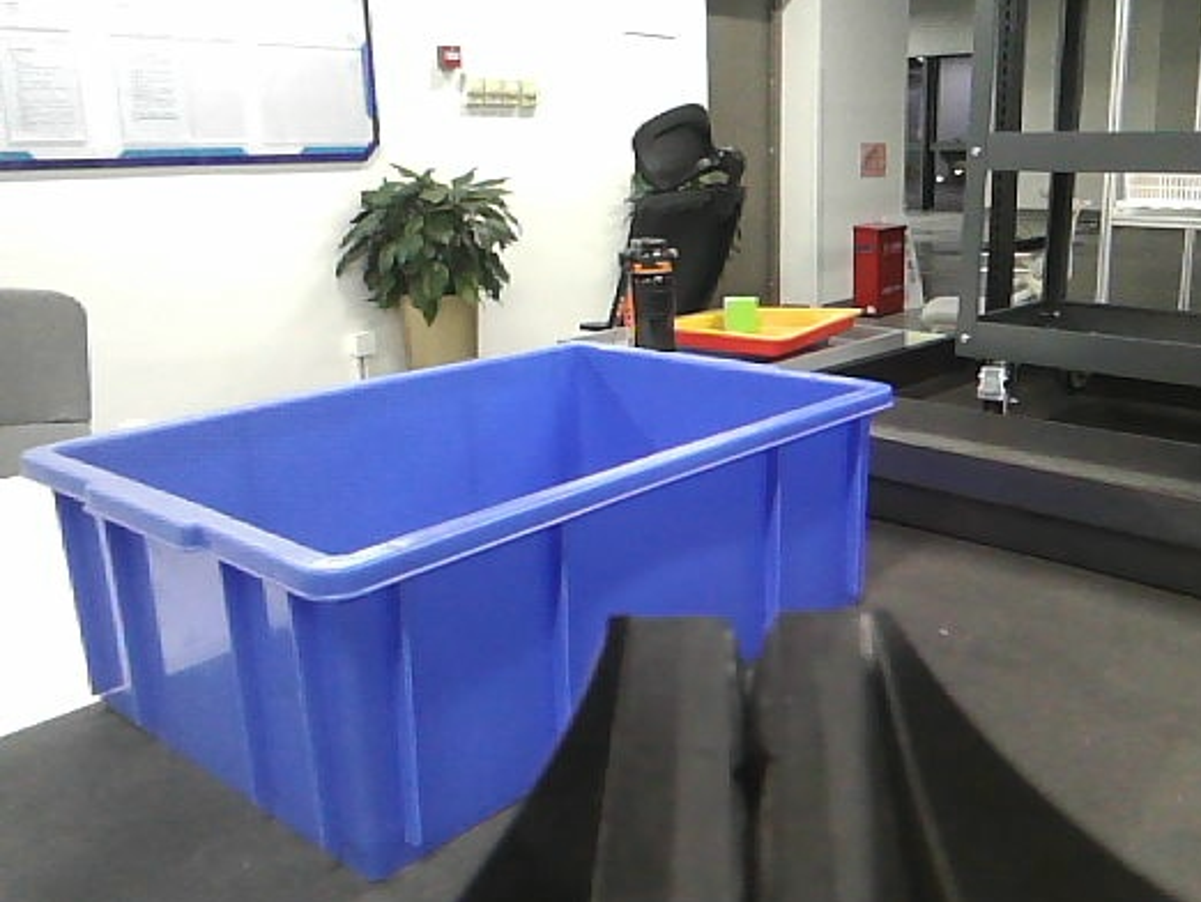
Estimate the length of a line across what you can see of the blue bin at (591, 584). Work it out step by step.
Real span ≈ 52.6 cm
Edge pixels: (96, 685), (864, 529)
Span in the image = sqrt((864 - 96)^2 + (685 - 529)^2) = 784 px
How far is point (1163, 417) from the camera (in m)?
1.723
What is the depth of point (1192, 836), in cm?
58.6
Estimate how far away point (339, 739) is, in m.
0.549
